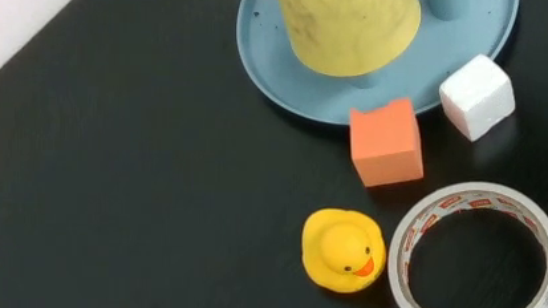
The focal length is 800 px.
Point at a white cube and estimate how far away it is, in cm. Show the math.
Pixel: (477, 96)
Opposite edges: (449, 119), (506, 75)
Size in pixels = sqrt((506 - 449)^2 + (119 - 75)^2) = 72 px
Real size ≈ 4.4 cm
Depth = focal length * real size / size in pixels = 800 * 4.4 / 72 = 48.9 cm
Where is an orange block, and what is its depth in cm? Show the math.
Pixel: (385, 133)
Opposite edges: (379, 109), (392, 183)
Size in pixels = sqrt((392 - 379)^2 + (183 - 109)^2) = 75 px
Real size ≈ 4.5 cm
Depth = focal length * real size / size in pixels = 800 * 4.5 / 75 = 48.0 cm
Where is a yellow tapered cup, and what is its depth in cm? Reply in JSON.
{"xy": [350, 3], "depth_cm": 44.1}
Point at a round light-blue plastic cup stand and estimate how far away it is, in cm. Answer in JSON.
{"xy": [445, 45], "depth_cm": 54.1}
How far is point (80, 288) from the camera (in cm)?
49.3
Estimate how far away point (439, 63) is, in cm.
53.5
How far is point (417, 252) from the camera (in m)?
0.468
